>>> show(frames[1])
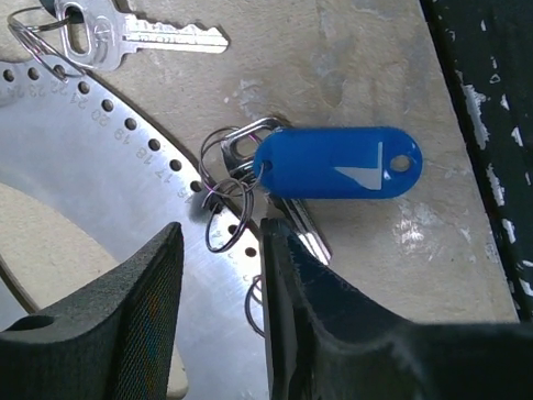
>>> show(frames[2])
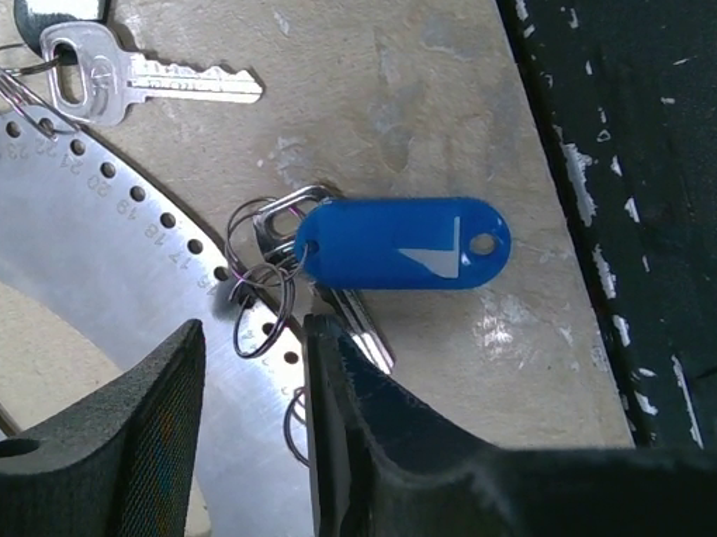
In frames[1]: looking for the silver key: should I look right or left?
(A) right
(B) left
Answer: B
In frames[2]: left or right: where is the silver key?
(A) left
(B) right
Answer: A
